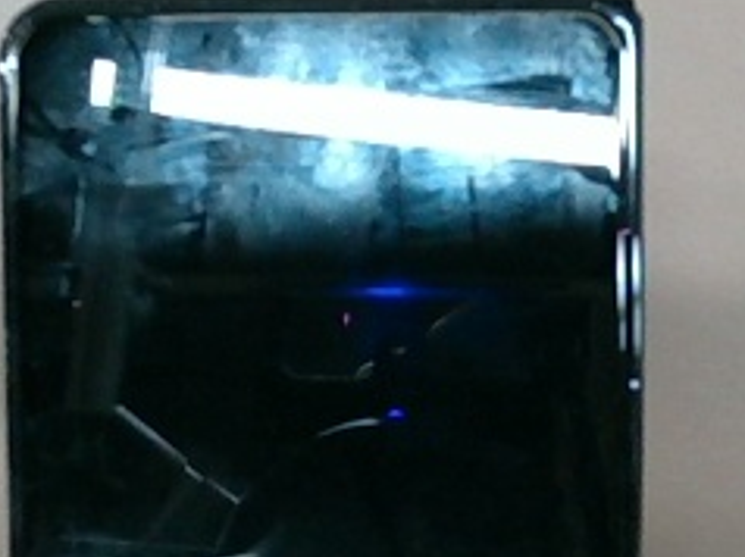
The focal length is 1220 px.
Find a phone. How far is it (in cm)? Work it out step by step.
Pixel: (323, 233)
Opposite edges: (14, 503), (637, 503)
Size in pixels = 637 - 14 = 623 px
True size ≈ 6.9 cm
Distance = focal length · true size / size in pixels = 1220 · 6.9 / 623 = 13.5 cm
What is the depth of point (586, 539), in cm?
13.2
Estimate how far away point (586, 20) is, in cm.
12.8
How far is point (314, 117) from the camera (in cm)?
12.8
